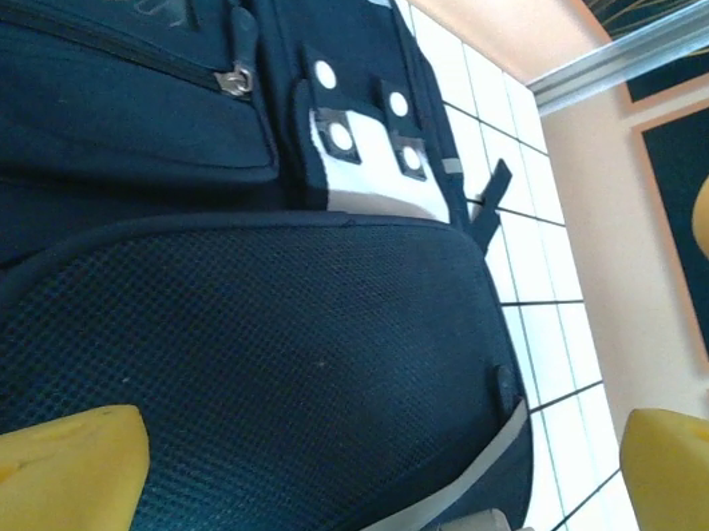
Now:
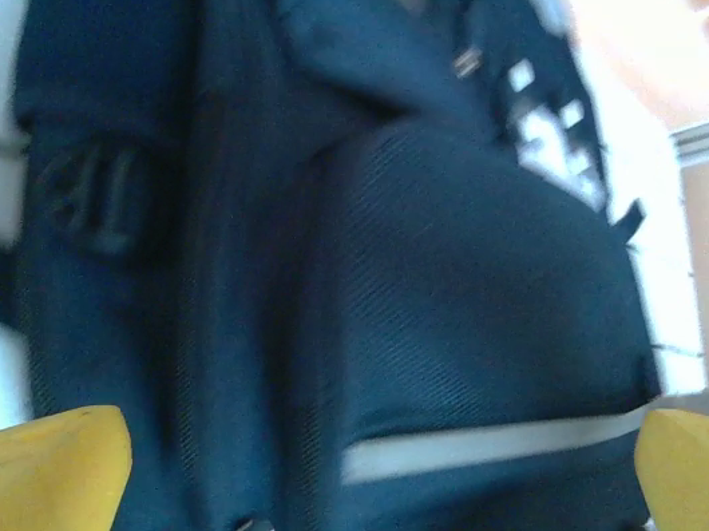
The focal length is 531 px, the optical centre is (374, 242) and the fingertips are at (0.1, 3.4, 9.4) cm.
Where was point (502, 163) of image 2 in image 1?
[281, 221]
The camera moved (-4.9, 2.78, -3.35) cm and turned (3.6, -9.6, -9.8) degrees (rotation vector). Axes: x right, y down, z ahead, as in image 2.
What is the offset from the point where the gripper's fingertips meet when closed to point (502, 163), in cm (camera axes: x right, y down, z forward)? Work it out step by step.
In image 1: (281, 221)
Lens distortion: small
Corrected for the turn = (281, 221) rotated by (-3.6, 9.6, 9.8) degrees = (373, 247)
Parallax in x = 373 - 502 = -129 px
Pixels from centre = 373 - 374 = -1 px
Depth = (focal length * move right - pixels from centre * move ahead) / parallax = (531 * (-4.9) - (-1) * (-3.35)) / (-129) = (-2601.9 - 3.35) / (-129) = -2605.25 / (-129) = 20.2 cm
Right of the camera = (x - centre x) * depth / focal length = (502 - 374) * 20.2 / 531 = 4.9 cm
Down from the camera = (y - centre y) * depth / focal length = (163 - 242) * 20.2 / 531 = -3.0 cm
Offset = (right, down, depth) - fingertips = (4.9, -3.0, 20.2) - (0.1, 3.4, 9.4) = (4.8, -6.4, 10.8) cm
Would the fingertips close on that exact spot? no
